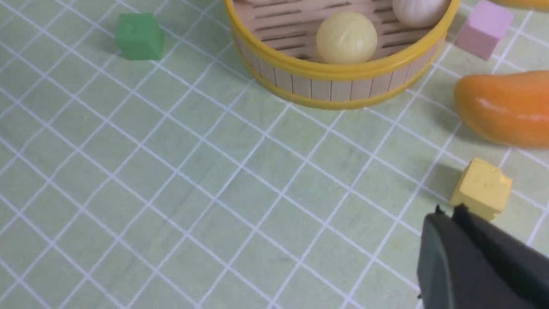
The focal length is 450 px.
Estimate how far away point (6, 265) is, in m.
0.415
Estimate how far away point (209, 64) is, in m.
0.486
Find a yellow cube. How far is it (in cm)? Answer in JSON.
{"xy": [481, 188], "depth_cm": 36.1}
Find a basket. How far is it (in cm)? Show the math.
Pixel: (342, 70)
Endpoints: (231, 29), (448, 29)
Apparent span = 448 − 231 = 217 px
Real span ≈ 19.4 cm
Distance from the camera = focal length × real span ÷ apparent span = 450 × 19.4 ÷ 217 = 40.2 cm
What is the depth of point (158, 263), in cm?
40.0
